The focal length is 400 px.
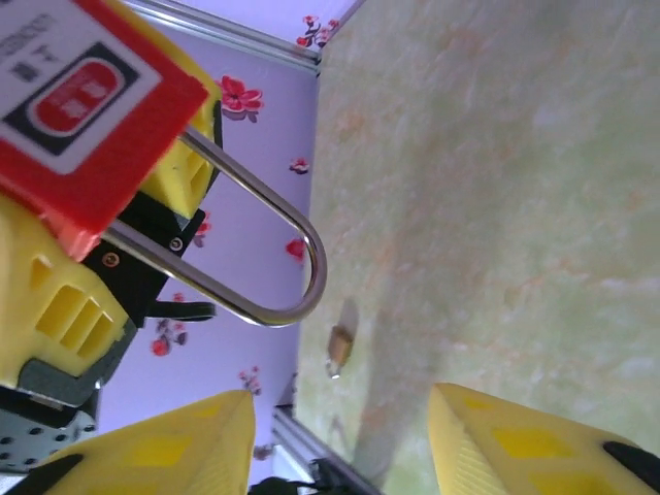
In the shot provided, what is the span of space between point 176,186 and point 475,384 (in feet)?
1.12

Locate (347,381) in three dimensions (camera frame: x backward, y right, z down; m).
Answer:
(-0.573, 0.020, 0.190)

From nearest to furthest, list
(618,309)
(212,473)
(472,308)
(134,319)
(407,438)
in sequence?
1. (212,473)
2. (134,319)
3. (618,309)
4. (472,308)
5. (407,438)

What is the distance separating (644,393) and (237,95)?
2.586 feet

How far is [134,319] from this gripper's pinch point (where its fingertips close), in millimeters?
75

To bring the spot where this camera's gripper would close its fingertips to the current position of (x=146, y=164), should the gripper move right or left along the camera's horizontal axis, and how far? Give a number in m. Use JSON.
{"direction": "left", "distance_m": 0.033}

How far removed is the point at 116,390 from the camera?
2.240 ft

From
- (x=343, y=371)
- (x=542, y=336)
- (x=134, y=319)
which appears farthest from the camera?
(x=343, y=371)

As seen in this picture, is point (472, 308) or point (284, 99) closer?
point (472, 308)

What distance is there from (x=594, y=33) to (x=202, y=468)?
1.256 ft

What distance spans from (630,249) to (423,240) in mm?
214

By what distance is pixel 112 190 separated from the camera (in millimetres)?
63

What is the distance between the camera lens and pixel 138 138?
0.220 feet

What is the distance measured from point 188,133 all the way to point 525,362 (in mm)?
326

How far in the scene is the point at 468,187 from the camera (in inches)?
15.88

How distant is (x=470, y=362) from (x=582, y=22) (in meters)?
0.30

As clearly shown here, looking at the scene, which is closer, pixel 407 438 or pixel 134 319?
pixel 134 319

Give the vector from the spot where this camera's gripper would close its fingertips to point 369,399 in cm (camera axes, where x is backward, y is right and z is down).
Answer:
(-42.5, 4.6, 15.9)

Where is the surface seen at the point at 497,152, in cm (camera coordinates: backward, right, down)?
(-37.6, 15.5, -9.0)

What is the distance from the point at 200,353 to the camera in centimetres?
75.0

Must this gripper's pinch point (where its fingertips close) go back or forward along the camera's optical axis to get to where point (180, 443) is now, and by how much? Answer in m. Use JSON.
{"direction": "back", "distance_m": 0.021}

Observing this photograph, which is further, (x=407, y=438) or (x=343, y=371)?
(x=343, y=371)

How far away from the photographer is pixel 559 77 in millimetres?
326

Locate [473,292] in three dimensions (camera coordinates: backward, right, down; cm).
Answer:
(-38.4, 13.5, 4.2)

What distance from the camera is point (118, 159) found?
0.210 ft

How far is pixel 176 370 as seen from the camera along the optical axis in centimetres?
73.0

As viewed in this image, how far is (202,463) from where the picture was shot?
2.42 inches
